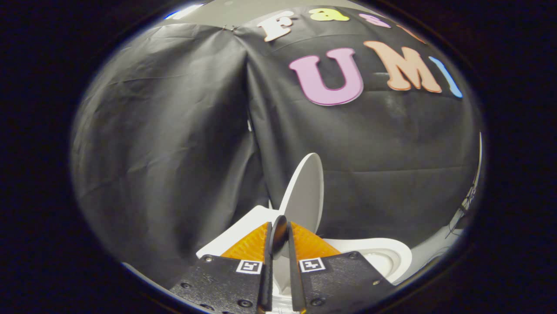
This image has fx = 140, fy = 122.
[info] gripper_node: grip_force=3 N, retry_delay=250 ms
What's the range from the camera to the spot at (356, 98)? approx. 468 millimeters
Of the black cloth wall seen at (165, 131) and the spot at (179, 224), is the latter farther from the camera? no
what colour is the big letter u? the letter u is pinkish purple.
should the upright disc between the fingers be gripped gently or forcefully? gently
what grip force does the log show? the log shows a grip force of 3 N.
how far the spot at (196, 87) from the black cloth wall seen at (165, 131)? approx. 284 millimeters
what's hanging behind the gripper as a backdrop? a dark fabric sheet
